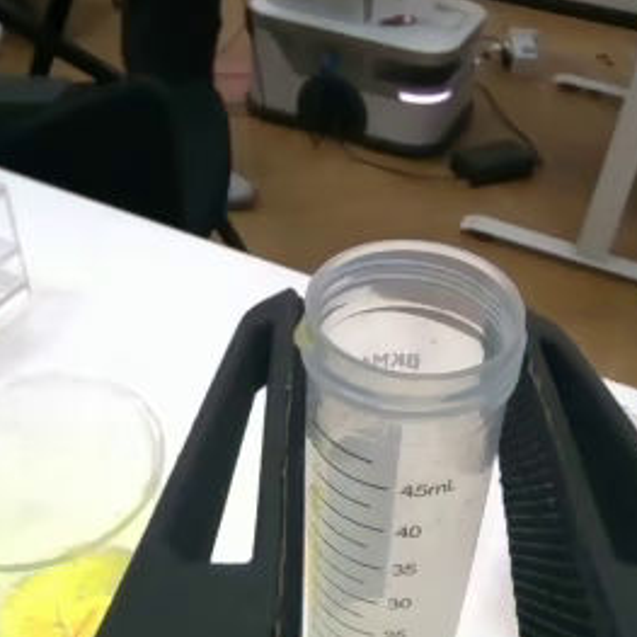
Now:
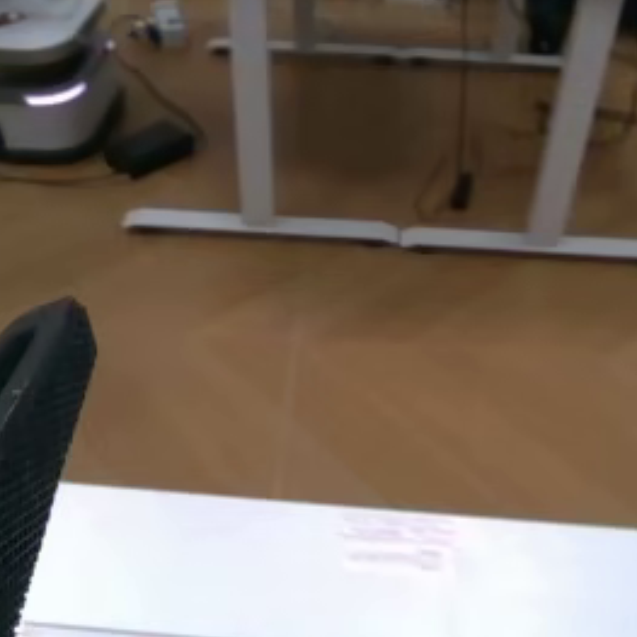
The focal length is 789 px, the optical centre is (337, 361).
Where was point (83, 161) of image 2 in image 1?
[429, 159]
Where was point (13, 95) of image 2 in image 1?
[388, 89]
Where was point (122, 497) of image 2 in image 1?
out of view
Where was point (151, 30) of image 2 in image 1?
[504, 54]
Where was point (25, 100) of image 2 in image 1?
[398, 95]
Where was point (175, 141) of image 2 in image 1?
[517, 161]
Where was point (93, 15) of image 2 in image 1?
[473, 32]
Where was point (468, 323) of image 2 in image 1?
out of view
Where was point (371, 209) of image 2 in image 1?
out of view
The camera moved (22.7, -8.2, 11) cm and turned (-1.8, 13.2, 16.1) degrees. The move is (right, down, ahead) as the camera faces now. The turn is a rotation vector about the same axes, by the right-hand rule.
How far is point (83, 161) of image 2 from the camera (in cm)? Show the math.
Same point in image 1: (429, 159)
Lens distortion: small
Without the rotation = (429, 159) rotated by (1.8, -13.2, -16.1) degrees = (184, 139)
Disparity in x = 184 - 83 = 101 px
Pixels from centre = 184 - 337 = -153 px
Depth = (focal length · move right - pixels from centre · move ahead) / disparity = (789 · 22.7 - (-153) · 11) / 101 = (17910.3 - (-1683)) / 101 = 19593.3 / 101 = 194.0 cm
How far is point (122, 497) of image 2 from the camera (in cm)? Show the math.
Same point in image 1: out of view, so can't triangulate
Depth ≈ 34.5 cm
